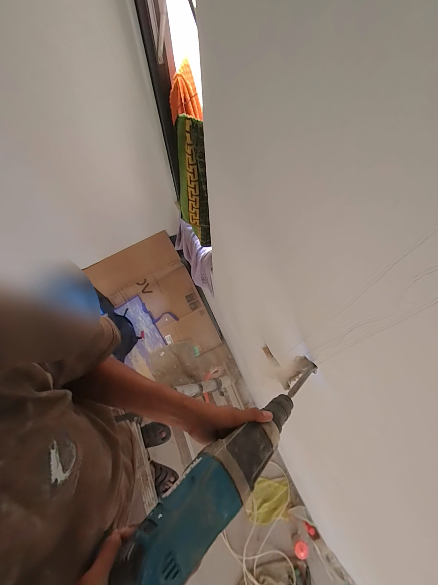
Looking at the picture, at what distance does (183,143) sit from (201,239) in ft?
1.735

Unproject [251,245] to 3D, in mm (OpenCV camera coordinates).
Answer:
(153, -228, 1144)

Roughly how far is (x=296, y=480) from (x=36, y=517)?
6.137 feet

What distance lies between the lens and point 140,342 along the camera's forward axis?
2.089 m

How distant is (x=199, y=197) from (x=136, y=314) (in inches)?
57.90

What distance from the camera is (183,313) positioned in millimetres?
2221

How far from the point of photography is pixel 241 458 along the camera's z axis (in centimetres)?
34.6

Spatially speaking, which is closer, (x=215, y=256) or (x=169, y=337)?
(x=215, y=256)

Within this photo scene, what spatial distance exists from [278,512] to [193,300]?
65.45 inches

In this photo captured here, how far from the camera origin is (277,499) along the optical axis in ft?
5.379

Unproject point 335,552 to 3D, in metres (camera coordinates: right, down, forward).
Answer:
(0.605, 1.353, 1.252)

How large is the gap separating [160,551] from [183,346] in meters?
1.896

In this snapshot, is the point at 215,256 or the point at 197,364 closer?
the point at 215,256

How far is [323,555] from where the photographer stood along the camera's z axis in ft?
4.608

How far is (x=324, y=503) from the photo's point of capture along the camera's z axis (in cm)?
140.7

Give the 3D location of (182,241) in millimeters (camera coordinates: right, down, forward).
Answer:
(-279, -388, 1780)

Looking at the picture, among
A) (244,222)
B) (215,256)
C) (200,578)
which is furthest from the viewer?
(200,578)

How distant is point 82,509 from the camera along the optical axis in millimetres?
289

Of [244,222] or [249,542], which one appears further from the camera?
[249,542]

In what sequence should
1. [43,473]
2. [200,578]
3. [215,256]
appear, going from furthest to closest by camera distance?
[200,578] > [215,256] > [43,473]

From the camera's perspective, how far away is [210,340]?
2110 millimetres

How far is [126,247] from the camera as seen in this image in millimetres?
2047

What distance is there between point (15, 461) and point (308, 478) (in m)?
1.867
